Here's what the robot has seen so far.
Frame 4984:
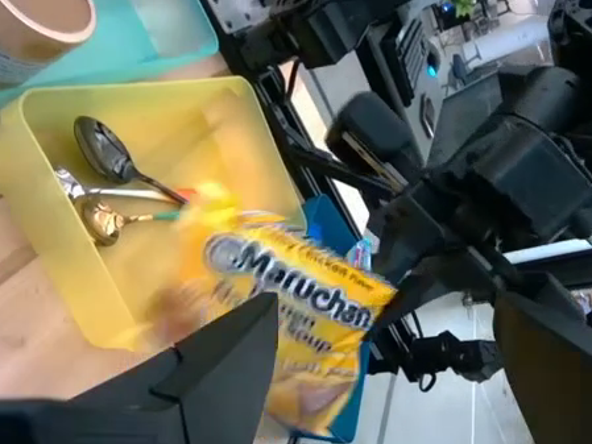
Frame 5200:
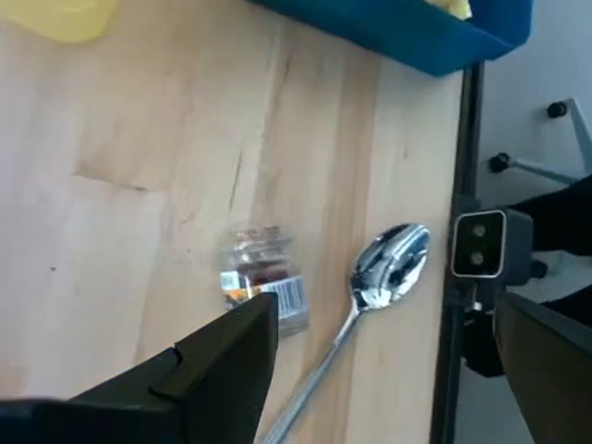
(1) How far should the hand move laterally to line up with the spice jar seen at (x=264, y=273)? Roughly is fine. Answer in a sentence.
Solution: The arm's lateral step to align the jaws with the spice jar seen at (x=264, y=273) is 5 centimeters to the left.
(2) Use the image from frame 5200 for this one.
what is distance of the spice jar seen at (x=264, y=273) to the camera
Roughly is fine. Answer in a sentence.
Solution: The spice jar seen at (x=264, y=273) lies at roughly 21 centimeters from the camera.
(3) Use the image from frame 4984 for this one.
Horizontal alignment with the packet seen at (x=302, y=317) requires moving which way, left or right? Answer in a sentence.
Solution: Relative to the gripper, the packet seen at (x=302, y=317) is on the left.
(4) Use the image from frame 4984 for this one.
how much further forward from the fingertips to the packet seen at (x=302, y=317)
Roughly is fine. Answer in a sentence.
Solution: Measured along the approach axis, the fingertips are short of the packet seen at (x=302, y=317) by 10 centimeters.
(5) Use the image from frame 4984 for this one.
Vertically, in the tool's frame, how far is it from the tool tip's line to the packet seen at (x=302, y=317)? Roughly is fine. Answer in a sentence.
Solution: Aligning the fingers with the packet seen at (x=302, y=317), as seen in the wrist camera, takes a vertical move of 6 centimeters down.
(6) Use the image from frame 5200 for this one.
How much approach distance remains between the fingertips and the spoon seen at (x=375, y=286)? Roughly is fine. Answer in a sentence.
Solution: For the fingertips to be even with the spoon seen at (x=375, y=286), the arm must advance 14 centimeters.
